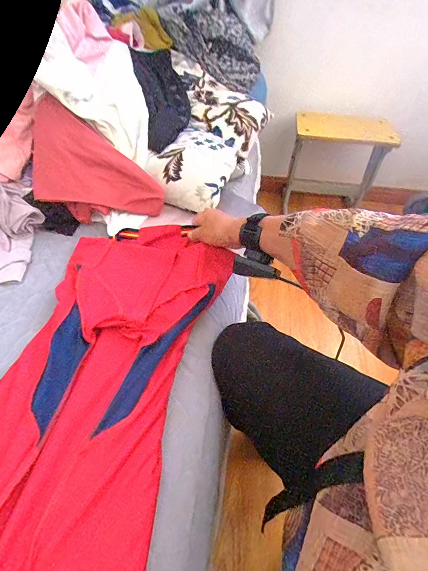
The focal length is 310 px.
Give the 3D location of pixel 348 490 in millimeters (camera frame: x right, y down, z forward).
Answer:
(118, 179, 266)

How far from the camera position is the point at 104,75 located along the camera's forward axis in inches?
24.38

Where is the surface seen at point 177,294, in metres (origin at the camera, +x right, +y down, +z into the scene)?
(-0.054, 0.014, 0.457)

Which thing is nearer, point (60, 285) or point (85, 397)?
point (85, 397)

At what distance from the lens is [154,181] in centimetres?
60.9

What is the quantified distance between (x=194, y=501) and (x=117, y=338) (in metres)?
0.208

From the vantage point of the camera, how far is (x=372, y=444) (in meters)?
0.229

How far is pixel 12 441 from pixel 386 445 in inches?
13.97

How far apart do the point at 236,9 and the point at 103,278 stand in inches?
39.24

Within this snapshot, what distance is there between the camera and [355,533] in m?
0.233

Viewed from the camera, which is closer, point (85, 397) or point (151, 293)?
point (85, 397)

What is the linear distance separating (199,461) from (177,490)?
4.4cm

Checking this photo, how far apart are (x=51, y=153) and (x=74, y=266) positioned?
235 millimetres

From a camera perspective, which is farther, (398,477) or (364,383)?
(364,383)

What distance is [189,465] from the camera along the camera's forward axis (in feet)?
1.132

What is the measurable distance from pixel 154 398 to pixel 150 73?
0.763 m

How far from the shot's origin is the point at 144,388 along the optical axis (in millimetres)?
383

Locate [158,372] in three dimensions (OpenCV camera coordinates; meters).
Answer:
(-0.072, 0.112, 0.395)

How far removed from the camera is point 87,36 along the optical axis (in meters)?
0.652

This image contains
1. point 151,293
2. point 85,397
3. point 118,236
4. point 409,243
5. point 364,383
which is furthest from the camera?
point 118,236

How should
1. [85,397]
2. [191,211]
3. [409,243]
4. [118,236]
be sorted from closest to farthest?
[409,243] < [85,397] < [118,236] < [191,211]

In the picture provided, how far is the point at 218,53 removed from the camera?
85.5 cm

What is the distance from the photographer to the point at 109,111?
2.007 feet
